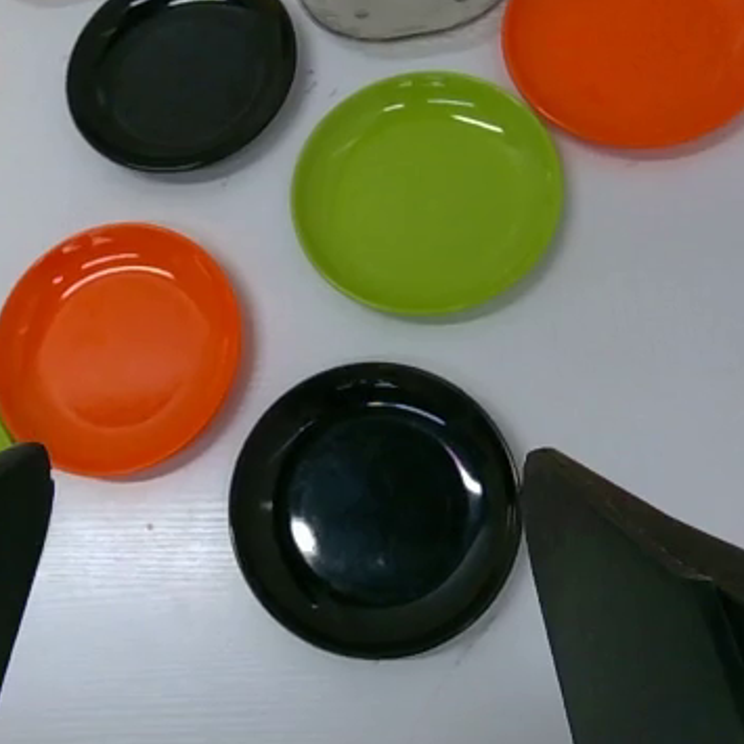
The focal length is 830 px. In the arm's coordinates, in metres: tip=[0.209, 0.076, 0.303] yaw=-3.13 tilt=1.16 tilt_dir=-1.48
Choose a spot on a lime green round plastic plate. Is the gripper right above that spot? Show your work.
Lime green round plastic plate: at (428, 179)
Where the gripper would land: (415, 552)
Offset right in the picture ≈ 0.014 m
Offset up in the picture ≈ 0.213 m
Picture right, in the arm's axes = (cos(yaw), sin(yaw)) = (cos(-3.13), sin(-3.13)) = (-1.000, -0.012)
Picture up, in the arm's axes = (-sin(yaw), cos(yaw)) = (0.012, -1.000)
Move = offset right · picture right + offset up · picture up = 0.014 · (-1.000, -0.012) + 0.213 · (0.012, -1.000) = (-0.011, -0.213) m
Goal = tip + move = (0.209, 0.076) + (-0.011, -0.213) = (0.198, -0.137) m
Distance to move = √((-0.011)² + (-0.213)²) = 0.213 m
Lined up (within 0.02 m)? 0.213 ≥ 0.02, so no
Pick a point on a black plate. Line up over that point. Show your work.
Black plate: at (376, 483)
Where the gripper would land: (415, 552)
Offset right in the picture ≈ -0.020 m
Offset up in the picture ≈ 0.036 m
Picture right, in the arm's axes = (cos(yaw), sin(yaw)) = (cos(-3.13), sin(-3.13)) = (-1.000, -0.012)
Picture up, in the arm's axes = (-sin(yaw), cos(yaw)) = (0.012, -1.000)
Move = offset right · picture right + offset up · picture up = -0.020 · (-1.000, -0.012) + 0.036 · (0.012, -1.000) = (0.020, -0.036) m
Goal = tip + move = (0.209, 0.076) + (0.020, -0.036) = (0.229, 0.040) m
Distance to move = √(0.020² + (-0.036)²) = 0.041 m
Lined up before moving (within 0.02 m)? 0.041 ≥ 0.02, so no
